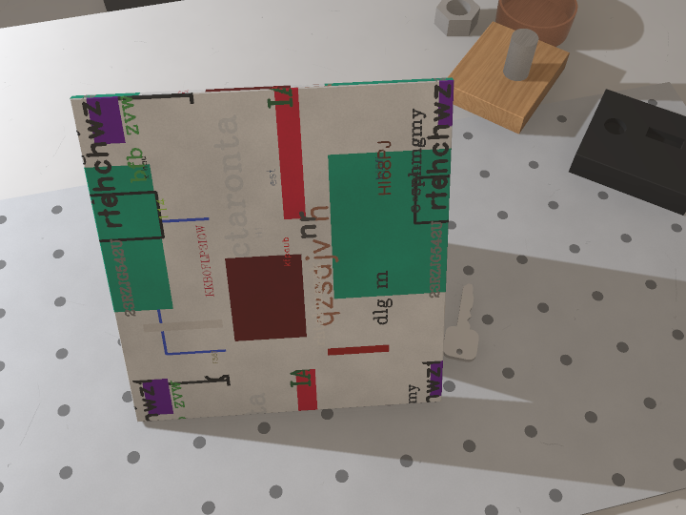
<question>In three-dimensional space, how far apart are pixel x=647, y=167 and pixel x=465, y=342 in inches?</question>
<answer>approx. 7.4in</answer>
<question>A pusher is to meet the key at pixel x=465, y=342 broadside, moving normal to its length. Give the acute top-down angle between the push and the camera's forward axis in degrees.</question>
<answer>approx. 77 degrees</answer>
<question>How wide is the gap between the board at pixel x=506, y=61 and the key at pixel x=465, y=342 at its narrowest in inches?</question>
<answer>approx. 5.6in</answer>
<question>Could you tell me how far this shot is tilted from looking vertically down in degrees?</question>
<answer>approx. 33 degrees</answer>
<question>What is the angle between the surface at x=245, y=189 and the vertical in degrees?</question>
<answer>approx. 29 degrees</answer>
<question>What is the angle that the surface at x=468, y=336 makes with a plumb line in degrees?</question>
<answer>approx. 90 degrees</answer>
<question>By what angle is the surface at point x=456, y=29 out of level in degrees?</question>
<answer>approx. 90 degrees</answer>
